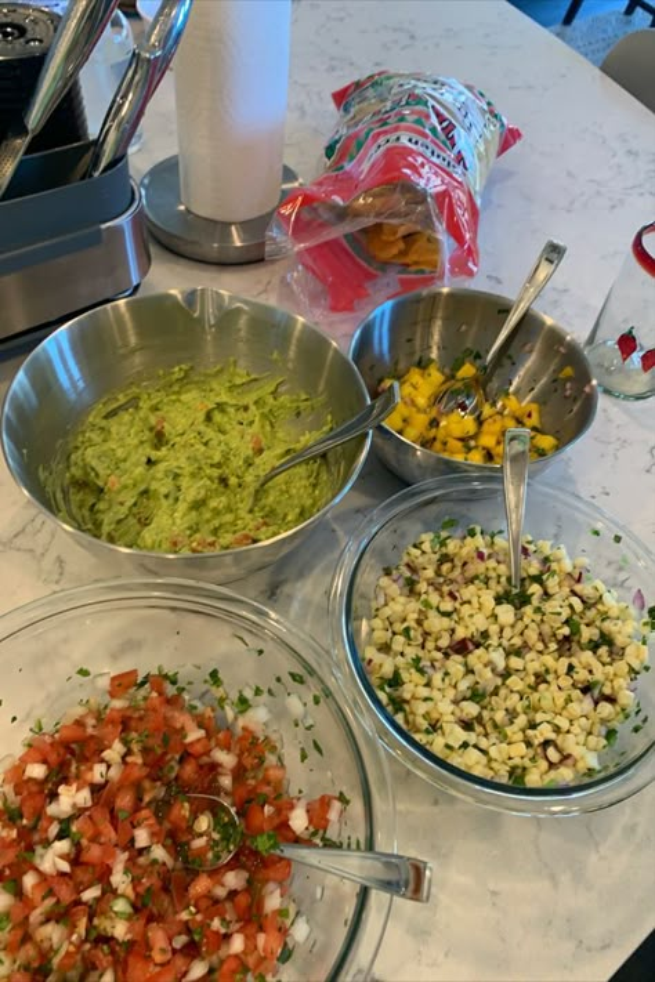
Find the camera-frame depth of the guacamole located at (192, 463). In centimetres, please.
Approx. 89.9 cm
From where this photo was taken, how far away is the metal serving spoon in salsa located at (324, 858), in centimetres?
Approx. 70.4 cm
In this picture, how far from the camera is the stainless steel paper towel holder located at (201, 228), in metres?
Approx. 1.134 m
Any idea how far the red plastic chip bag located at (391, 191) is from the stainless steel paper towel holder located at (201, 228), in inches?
Approx. 8.1 in
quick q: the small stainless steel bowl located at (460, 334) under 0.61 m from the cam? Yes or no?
No
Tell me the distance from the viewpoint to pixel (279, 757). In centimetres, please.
Approx. 79.7 cm
